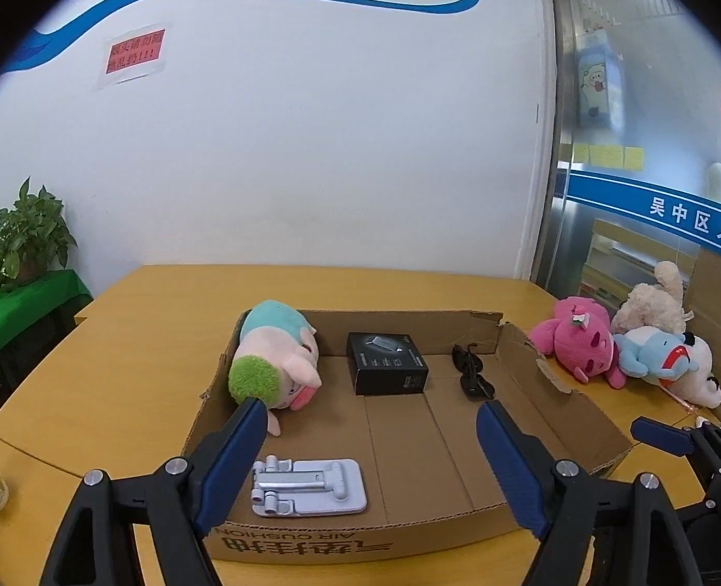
### Depth of the black box from the viewer? Roughly is fine. Use a full sentence.
The distance between the camera and the black box comes out to 42 cm.

### At which pixel can you see the shallow cardboard box, and how far away, in cm?
(570,399), 34 cm

### Would you say the grey phone stand is behind point (262,295), depth-wise, from the camera's view?
no

### Which is nearest the camera out of point (177,414) and point (594,456)? Use a full sentence.
Comparing point (177,414) with point (594,456), the nearer to the camera is point (594,456).

